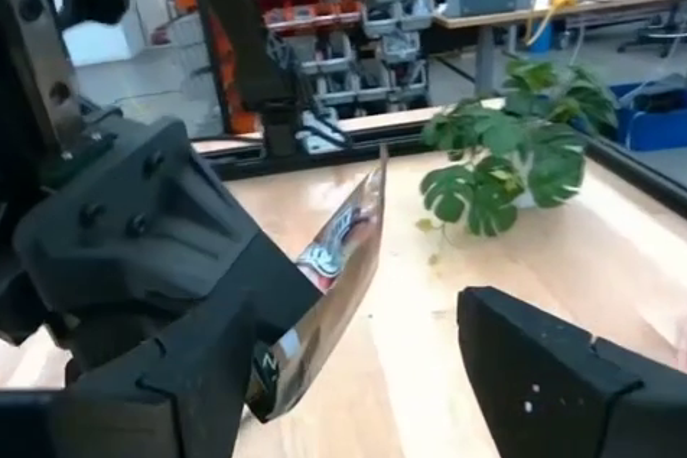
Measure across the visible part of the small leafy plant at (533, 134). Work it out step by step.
Real span ≈ 19.7 cm
Edge pixels: (428, 209), (603, 85)
Span in pixels = √((603 − 428)² + (209 − 85)²) = 214 px
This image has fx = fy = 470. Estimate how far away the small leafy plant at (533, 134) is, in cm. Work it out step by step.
Depth = focal length × real span ÷ span in pixels = 470 × 19.7 ÷ 214 = 43.3 cm
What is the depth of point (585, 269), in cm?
37.8
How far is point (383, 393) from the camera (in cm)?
29.8
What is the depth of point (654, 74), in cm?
299.1
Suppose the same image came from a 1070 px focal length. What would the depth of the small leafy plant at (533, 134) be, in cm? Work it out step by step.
Depth = focal length × real span ÷ span in pixels = 1070 × 19.7 ÷ 214 = 98.5 cm
